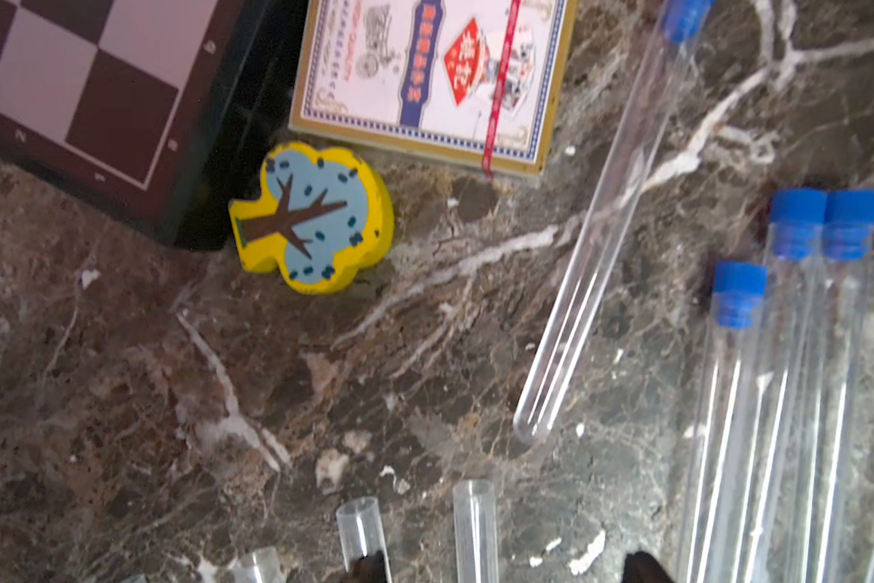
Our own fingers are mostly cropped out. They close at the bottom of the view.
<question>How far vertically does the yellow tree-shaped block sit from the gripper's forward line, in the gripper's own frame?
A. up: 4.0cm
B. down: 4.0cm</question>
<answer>A</answer>
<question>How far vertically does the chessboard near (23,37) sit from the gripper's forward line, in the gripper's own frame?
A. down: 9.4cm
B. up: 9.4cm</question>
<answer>B</answer>
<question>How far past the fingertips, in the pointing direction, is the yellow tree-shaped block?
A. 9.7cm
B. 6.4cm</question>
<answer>A</answer>
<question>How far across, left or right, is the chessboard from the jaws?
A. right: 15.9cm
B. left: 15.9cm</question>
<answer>B</answer>
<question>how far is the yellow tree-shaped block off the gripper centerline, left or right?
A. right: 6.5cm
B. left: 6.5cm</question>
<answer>B</answer>
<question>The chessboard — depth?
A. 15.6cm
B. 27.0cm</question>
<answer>A</answer>
